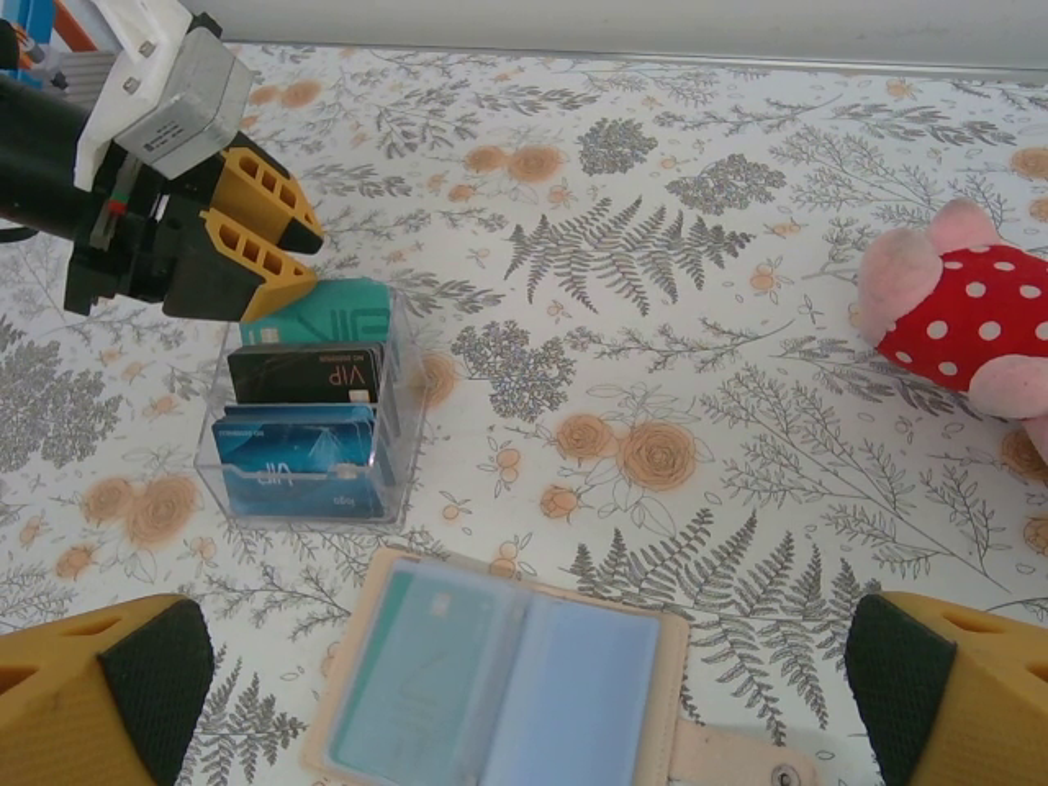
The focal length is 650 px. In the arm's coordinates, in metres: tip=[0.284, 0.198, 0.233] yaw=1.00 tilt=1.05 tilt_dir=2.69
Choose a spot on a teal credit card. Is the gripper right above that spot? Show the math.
Teal credit card: pixel (416, 719)
Spot straight below the gripper: (634, 744)
Offset right in the image ≈ -0.096 m
Offset up in the image ≈ 0.011 m
Image right, in the arm's axes = (cos(yaw), sin(yaw)) = (cos(1.00), sin(1.00)) = (0.540, 0.841)
Image up, in the arm's axes = (-sin(yaw), cos(yaw)) = (-0.841, 0.540)
Move = offset right × image right + offset up × image up = -0.096 × (0.540, 0.841) + 0.011 × (-0.841, 0.540) = (-0.061, -0.075) m
Goal = tip + move = (0.284, 0.198) + (-0.061, -0.075) = (0.223, 0.123) m
Distance to move = √((-0.061)² + (-0.075)²) = 0.097 m
Lined up (within 0.02 m)? 0.097 ≥ 0.02, so no
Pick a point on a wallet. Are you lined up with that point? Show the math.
Wallet: pixel (470, 678)
Spot straight below the gripper: (634, 744)
Offset right in the image ≈ -0.071 m
Offset up in the image ≈ 0.027 m
Image right, in the arm's axes = (cos(yaw), sin(yaw)) = (cos(1.00), sin(1.00)) = (0.540, 0.841)
Image up, in the arm's axes = (-sin(yaw), cos(yaw)) = (-0.841, 0.540)
Move = offset right × image right + offset up × image up = -0.071 × (0.540, 0.841) + 0.027 × (-0.841, 0.540) = (-0.061, -0.045) m
Goal = tip + move = (0.284, 0.198) + (-0.061, -0.045) = (0.223, 0.153) m
Distance to move = √((-0.061)² + (-0.045)²) = 0.076 m
Lined up (within 0.02 m)? 0.076 ≥ 0.02, so no
